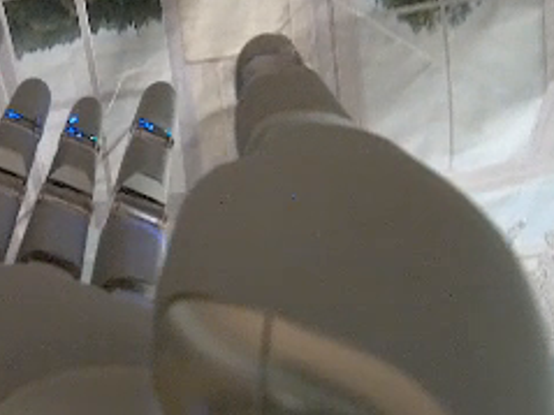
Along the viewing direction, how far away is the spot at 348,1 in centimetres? Approx. 54.9 centimetres
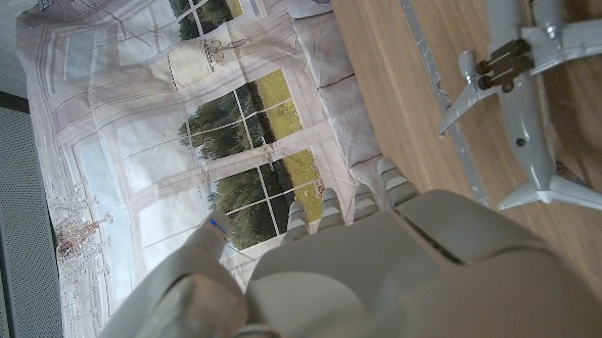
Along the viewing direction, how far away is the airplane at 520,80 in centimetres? Approx. 12.7 centimetres
